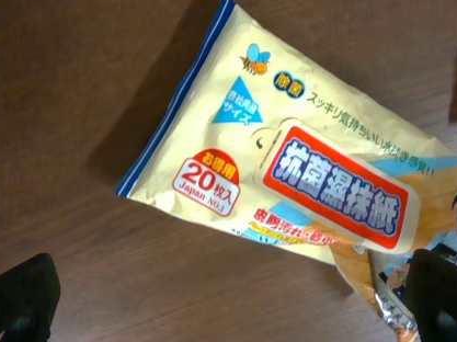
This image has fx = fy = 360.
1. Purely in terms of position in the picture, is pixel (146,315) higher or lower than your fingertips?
Lower
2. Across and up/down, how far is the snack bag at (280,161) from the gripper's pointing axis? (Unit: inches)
right 1.1 and down 1.3
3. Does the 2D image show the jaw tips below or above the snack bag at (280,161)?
Below
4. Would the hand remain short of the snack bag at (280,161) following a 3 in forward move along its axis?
Yes
